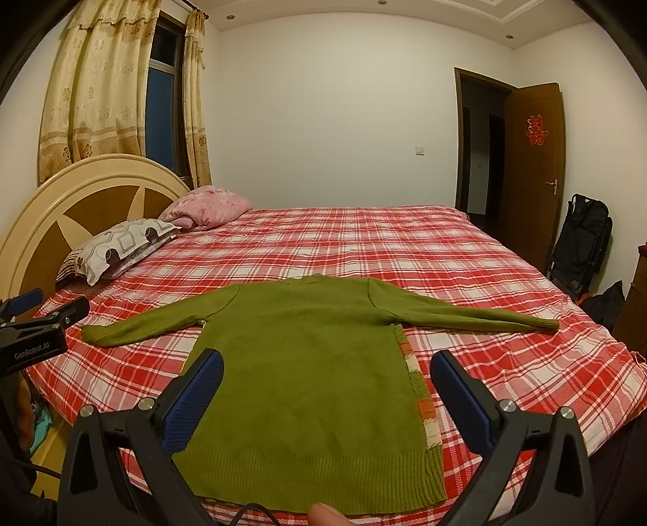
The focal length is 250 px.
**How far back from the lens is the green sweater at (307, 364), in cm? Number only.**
26.1

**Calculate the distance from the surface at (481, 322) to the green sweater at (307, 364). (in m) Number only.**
0.244

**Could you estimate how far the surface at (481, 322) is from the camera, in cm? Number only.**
29.4

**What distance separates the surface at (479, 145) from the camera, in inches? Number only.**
84.7

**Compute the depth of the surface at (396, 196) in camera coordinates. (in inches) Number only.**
71.1

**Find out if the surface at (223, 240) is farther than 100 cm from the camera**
No

